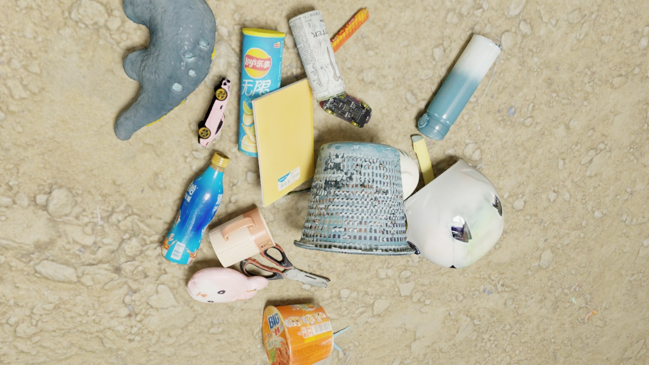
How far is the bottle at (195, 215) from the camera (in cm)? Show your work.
Edge pixels: (223, 153), (172, 262)
Physical size across the view ≈ 22.0 cm
Size in the image = √((223 − 172)² + (262 − 153)²) = 120 px
Focal length ≈ 470 px
Distance from the camera = focal length × physical size ÷ size in the image = 470 × 22.0 ÷ 120 = 86.2 cm
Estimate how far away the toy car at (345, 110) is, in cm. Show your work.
Edge pixels: (322, 101), (367, 123)
Physical size across the view ≈ 9.7 cm
Size in the image = √((367 − 322)² + (123 − 101)²) = 50 px
Distance from the camera = focal length × physical size ÷ size in the image = 470 × 9.7 ÷ 50 = 91.2 cm
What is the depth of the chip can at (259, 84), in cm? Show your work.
Edge pixels: (261, 28), (256, 157)
Physical size across the view ≈ 22.2 cm
Size in the image = √((261 − 256)² + (157 − 28)²) = 129 px
Distance from the camera = focal length × physical size ÷ size in the image = 470 × 22.2 ÷ 129 = 80.9 cm
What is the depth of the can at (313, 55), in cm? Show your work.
Edge pixels: (303, 13), (331, 97)
Physical size across the view ≈ 15.3 cm
Size in the image = √((331 − 303)² + (97 − 13)²) = 89 px
Distance from the camera = focal length × physical size ÷ size in the image = 470 × 15.3 ÷ 89 = 80.8 cm
